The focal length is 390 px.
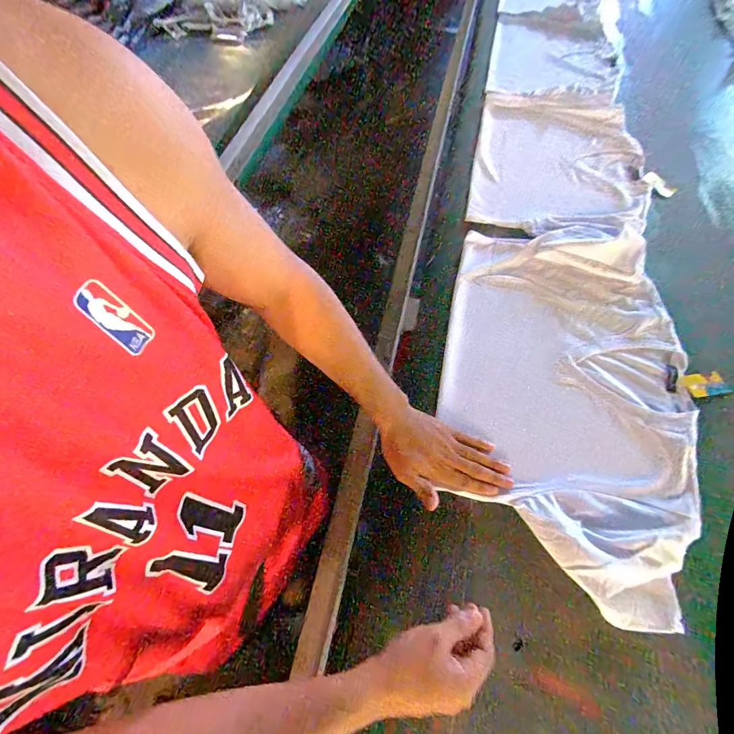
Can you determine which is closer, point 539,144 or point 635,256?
point 635,256

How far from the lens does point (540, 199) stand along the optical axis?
0.833 metres

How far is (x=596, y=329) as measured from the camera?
66.6 cm

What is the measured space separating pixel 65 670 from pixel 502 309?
2.297ft

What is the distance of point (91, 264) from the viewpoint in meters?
0.186

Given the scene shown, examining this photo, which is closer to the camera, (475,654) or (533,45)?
(475,654)

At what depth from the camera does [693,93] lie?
117.1 centimetres

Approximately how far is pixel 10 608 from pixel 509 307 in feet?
2.333

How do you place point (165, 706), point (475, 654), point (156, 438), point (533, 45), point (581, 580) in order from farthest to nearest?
point (533, 45) > point (581, 580) > point (475, 654) > point (165, 706) > point (156, 438)

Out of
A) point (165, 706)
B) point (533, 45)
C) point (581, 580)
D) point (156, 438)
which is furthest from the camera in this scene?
point (533, 45)

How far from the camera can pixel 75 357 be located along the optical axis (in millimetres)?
186

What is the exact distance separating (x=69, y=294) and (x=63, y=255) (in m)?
0.018

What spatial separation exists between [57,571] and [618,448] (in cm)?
64.3

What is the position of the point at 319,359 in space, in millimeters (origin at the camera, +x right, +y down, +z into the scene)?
(-63, -9, 515)

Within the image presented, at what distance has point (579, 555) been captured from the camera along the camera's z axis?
0.470m

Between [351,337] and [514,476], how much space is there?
299 mm

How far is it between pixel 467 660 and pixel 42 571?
376mm

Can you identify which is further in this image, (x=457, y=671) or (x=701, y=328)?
(x=701, y=328)

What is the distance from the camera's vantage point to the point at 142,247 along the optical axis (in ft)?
0.696

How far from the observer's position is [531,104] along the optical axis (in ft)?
3.424

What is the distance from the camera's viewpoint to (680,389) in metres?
0.593

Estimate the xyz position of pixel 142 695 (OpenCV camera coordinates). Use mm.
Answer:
(-201, 294, 345)

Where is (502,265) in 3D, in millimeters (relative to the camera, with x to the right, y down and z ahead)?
(262, -196, 746)
